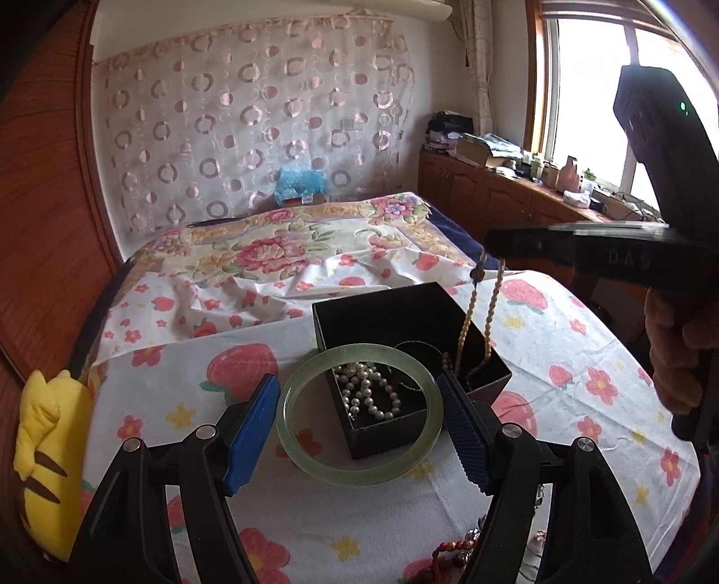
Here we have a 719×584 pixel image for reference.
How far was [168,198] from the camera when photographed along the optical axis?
5.018ft

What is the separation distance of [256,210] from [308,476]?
6.631 feet

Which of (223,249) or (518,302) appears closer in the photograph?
(518,302)

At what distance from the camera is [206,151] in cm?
145.8

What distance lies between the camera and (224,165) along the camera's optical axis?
5.156 ft

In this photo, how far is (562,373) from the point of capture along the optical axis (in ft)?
0.804

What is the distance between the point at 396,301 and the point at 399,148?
208.3 centimetres

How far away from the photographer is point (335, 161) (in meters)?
1.847

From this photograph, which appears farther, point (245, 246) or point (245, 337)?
point (245, 246)

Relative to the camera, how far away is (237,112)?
137.7 centimetres

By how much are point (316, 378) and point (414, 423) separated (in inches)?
4.35

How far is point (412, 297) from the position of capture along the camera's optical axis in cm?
27.0

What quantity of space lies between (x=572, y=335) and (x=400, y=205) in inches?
46.17

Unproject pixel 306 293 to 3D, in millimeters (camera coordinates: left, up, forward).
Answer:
(148, 34, 774)

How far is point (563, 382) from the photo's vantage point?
0.235m

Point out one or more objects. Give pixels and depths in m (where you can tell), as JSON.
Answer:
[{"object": "pale green jade bangle", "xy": [360, 470]}, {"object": "yellow plush toy", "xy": [45, 449]}, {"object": "black open jewelry box", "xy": [490, 373], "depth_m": 0.206}]

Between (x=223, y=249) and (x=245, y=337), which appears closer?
(x=245, y=337)

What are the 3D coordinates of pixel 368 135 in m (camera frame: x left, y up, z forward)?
(-0.070, 1.263, 1.777)
